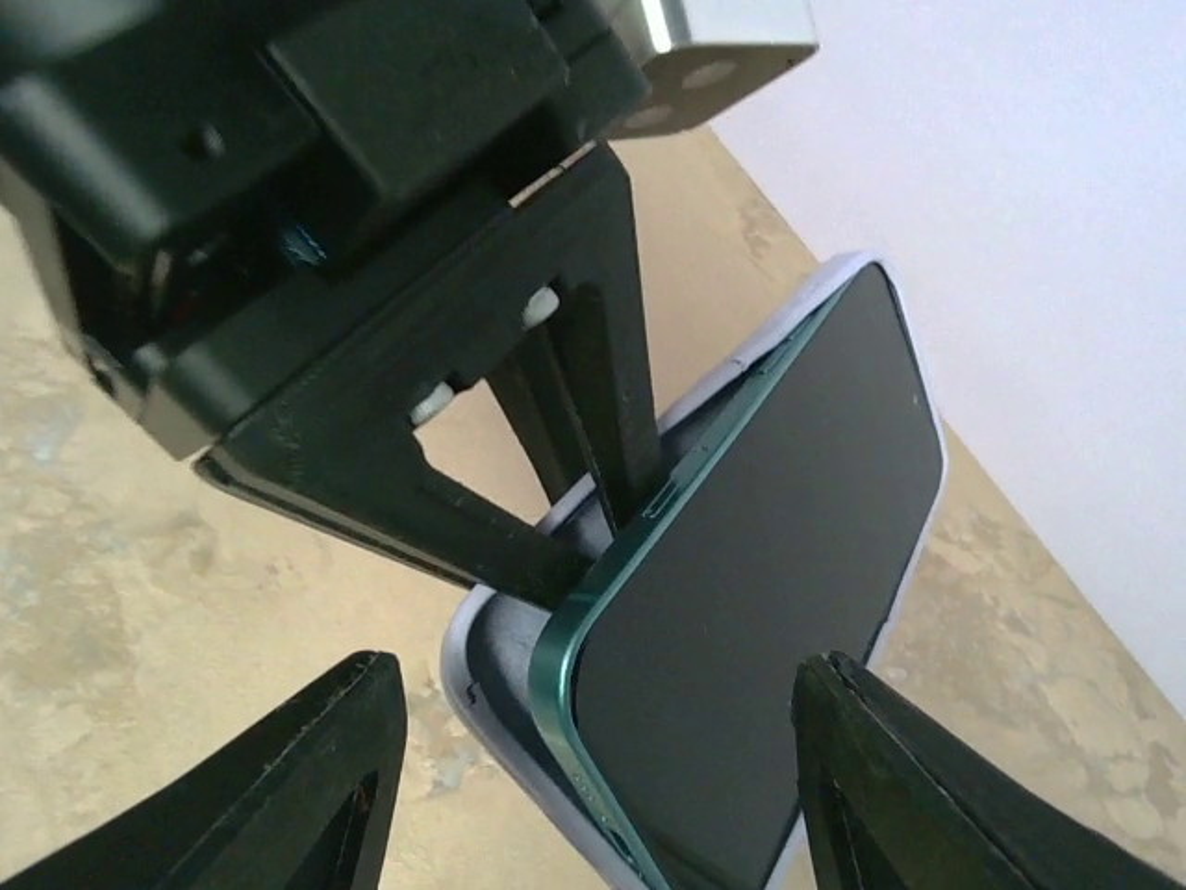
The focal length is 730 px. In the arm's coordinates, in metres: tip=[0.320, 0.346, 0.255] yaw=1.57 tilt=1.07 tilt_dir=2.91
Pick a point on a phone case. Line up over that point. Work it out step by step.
Phone case: pixel (495, 629)
Where the gripper would land: (594, 695)
Offset right in the image ≈ -0.010 m
Offset up in the image ≈ 0.012 m
Image right, in the arm's axes = (cos(yaw), sin(yaw)) = (cos(1.57), sin(1.57)) = (0.001, 1.000)
Image up, in the arm's axes = (-sin(yaw), cos(yaw)) = (-1.000, 0.001)
Move = offset right * image right + offset up * image up = -0.010 * (0.001, 1.000) + 0.012 * (-1.000, 0.001) = (-0.012, -0.010) m
New position = tip + move = (0.320, 0.346) + (-0.012, -0.010) = (0.308, 0.336) m
Distance to move = sqrt((-0.012)^2 + (-0.010)^2) = 0.016 m
Lined up to begin with (within 0.02 m)? 0.016 < 0.02, so yes
